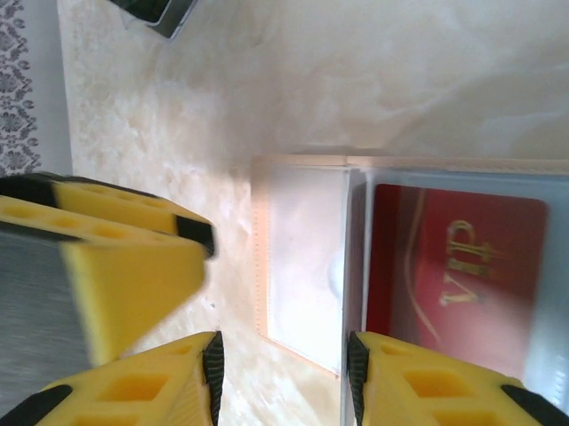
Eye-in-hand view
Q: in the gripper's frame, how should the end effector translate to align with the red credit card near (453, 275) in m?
0.054 meters to the right; 0.006 meters up
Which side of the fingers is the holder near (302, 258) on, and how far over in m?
0.009 meters to the right
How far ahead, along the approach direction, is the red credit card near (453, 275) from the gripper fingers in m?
roughly 0.024 meters
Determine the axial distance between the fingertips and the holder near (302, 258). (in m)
roughly 0.082 meters
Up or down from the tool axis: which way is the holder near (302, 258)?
down
